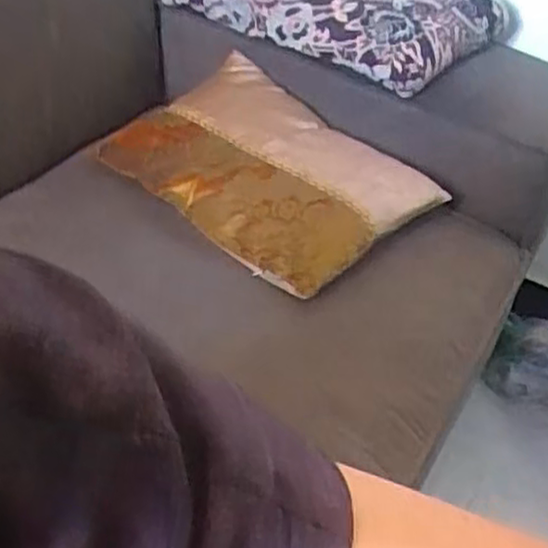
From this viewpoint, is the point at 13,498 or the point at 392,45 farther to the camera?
the point at 392,45

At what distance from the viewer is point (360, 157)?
42.00 inches

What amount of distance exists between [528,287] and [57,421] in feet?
4.007

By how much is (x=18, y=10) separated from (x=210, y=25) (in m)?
0.306

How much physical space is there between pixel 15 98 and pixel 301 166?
1.740ft

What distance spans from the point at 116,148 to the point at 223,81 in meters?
0.217

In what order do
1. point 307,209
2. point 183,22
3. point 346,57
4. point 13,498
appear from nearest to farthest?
point 13,498 < point 307,209 < point 346,57 < point 183,22

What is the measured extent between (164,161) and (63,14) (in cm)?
31.7

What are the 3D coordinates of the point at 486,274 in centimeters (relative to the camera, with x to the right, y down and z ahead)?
(28.5, 0.1, 95.9)

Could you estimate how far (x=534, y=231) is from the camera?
3.430ft

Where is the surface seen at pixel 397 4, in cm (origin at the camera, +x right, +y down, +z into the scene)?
(17.1, -37.4, 99.7)

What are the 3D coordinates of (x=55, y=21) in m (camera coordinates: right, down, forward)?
(-0.341, -0.393, 1.140)

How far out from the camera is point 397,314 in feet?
3.002

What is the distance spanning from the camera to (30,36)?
1.166 meters

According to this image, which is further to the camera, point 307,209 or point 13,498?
point 307,209

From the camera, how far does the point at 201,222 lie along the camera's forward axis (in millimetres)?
975

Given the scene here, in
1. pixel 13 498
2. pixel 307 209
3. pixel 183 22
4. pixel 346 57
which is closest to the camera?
pixel 13 498

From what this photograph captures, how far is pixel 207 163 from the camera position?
0.973 metres

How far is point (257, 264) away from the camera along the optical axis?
932mm

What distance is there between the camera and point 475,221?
1048 mm

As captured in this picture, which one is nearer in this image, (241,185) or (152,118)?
(241,185)

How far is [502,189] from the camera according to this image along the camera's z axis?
1.006 metres

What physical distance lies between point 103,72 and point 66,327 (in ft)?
3.441
